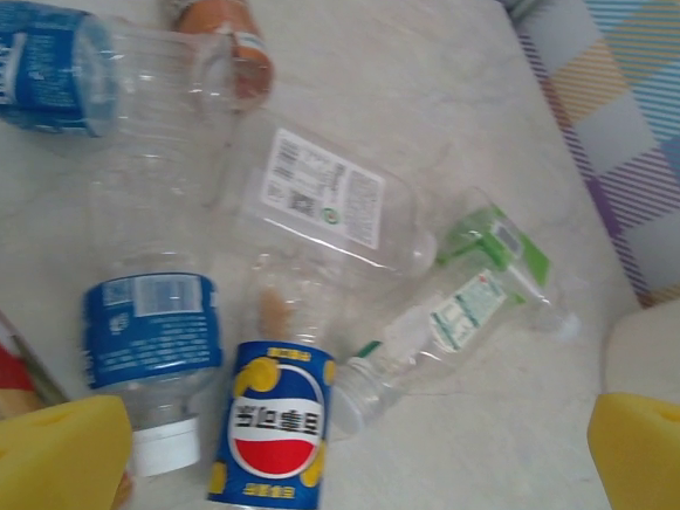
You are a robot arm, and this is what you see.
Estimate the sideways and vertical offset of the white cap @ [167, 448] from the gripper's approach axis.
left 3.4 inches / down 4.0 inches

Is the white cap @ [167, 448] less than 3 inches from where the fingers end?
no

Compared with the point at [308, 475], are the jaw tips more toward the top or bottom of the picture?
top

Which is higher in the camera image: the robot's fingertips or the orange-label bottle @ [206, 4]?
the orange-label bottle @ [206, 4]

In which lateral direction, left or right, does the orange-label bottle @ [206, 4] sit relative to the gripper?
left

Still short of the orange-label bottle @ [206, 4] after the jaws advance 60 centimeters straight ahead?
no

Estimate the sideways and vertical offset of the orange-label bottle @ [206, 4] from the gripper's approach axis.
left 3.9 inches / up 3.3 inches

